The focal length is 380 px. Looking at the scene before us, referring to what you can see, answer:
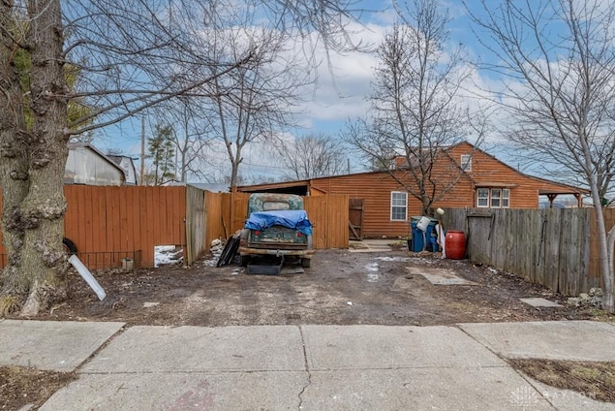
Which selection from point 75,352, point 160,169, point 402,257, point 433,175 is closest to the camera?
point 75,352

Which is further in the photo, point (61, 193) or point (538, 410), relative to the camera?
point (61, 193)

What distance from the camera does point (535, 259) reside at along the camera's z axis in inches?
288

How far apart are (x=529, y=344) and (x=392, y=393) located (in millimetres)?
2011

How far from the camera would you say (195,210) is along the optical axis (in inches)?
377

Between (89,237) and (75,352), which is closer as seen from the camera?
(75,352)

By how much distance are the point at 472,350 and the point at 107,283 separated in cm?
606

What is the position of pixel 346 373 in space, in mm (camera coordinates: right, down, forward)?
(334, 1454, 3278)

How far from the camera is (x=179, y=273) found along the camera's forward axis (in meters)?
8.05

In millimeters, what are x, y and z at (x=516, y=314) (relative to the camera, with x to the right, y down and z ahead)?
(2952, 1538, 5350)

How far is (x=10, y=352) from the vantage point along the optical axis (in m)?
3.61

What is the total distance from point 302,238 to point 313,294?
2497 millimetres

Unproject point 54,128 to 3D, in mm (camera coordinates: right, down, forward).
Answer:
(-3431, -1045, 5130)

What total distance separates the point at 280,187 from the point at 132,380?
52.1ft

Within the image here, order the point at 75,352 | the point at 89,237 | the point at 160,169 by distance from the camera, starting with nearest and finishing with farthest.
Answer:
the point at 75,352 → the point at 89,237 → the point at 160,169

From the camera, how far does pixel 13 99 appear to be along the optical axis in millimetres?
4715

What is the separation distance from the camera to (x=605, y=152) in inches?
228

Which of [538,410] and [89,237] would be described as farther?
[89,237]

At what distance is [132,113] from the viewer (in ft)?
17.5

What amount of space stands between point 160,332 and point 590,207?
6.49 meters

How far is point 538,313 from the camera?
5.41 metres

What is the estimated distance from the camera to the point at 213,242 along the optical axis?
12.5 metres

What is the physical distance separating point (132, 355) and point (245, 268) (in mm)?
5376
